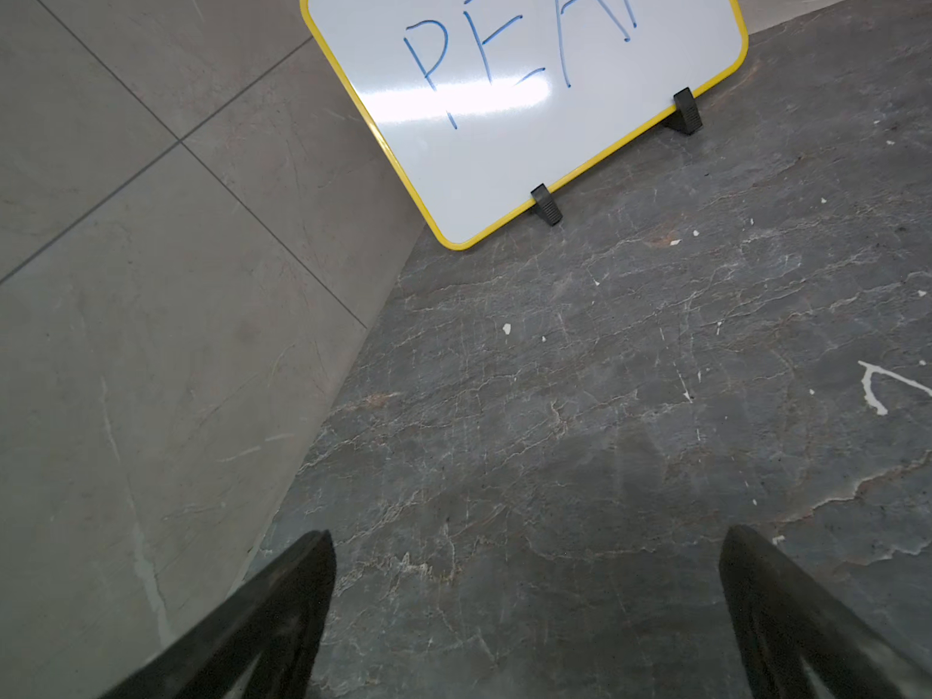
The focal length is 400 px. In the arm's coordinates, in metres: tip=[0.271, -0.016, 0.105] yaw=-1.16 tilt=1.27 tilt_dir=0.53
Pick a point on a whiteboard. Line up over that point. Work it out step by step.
Whiteboard: pixel (502, 84)
Spot straight below the gripper: (618, 634)
Offset right in the image ≈ -0.015 m
Offset up in the image ≈ 0.323 m
Image right, in the arm's axes = (cos(yaw), sin(yaw)) = (cos(-1.16), sin(-1.16)) = (0.399, -0.917)
Image up, in the arm's axes = (-sin(yaw), cos(yaw)) = (0.917, 0.399)
Move = offset right · image right + offset up · image up = -0.015 · (0.399, -0.917) + 0.323 · (0.917, 0.399) = (0.290, 0.143) m
Goal = tip + move = (0.271, -0.016) + (0.290, 0.143) = (0.561, 0.127) m
Length of the move = √(0.290² + 0.143²) = 0.323 m
Lined up before moving (within 0.02 m)? 0.323 ≥ 0.02, so no
